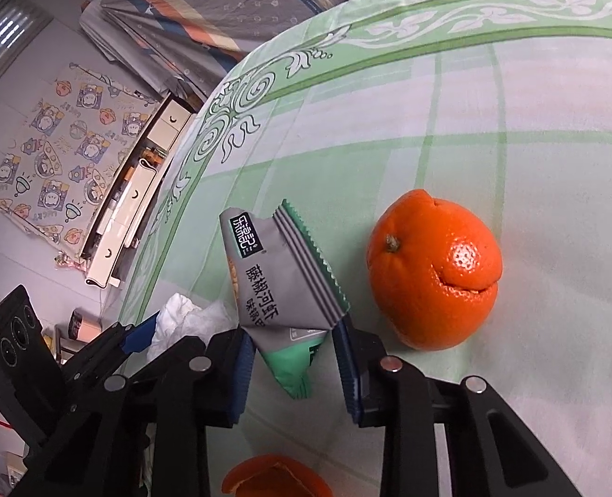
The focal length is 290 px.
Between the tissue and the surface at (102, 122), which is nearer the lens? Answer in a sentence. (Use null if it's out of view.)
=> The tissue is in front.
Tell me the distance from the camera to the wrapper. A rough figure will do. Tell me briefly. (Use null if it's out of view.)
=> 10 centimetres, roughly.
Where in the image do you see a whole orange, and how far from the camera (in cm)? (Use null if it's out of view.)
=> (435, 269), 9 centimetres
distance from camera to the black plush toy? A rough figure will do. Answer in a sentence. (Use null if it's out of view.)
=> null
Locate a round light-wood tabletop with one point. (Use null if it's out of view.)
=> null
